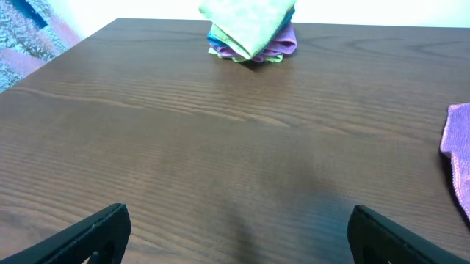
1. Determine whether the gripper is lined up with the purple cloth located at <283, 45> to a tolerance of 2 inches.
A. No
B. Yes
A. No
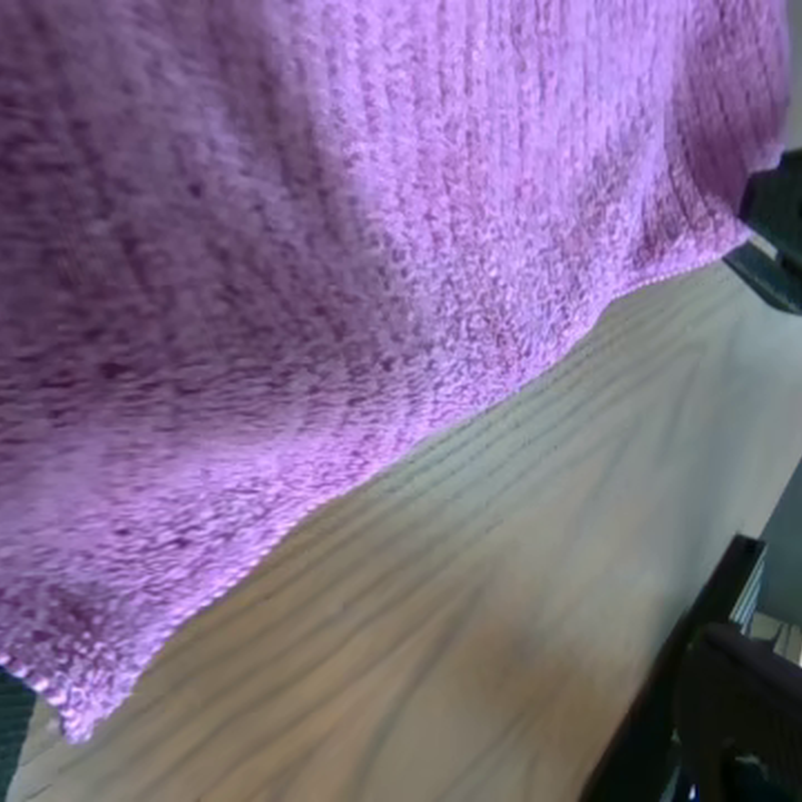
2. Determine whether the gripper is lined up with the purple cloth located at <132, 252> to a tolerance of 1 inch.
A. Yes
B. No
B. No
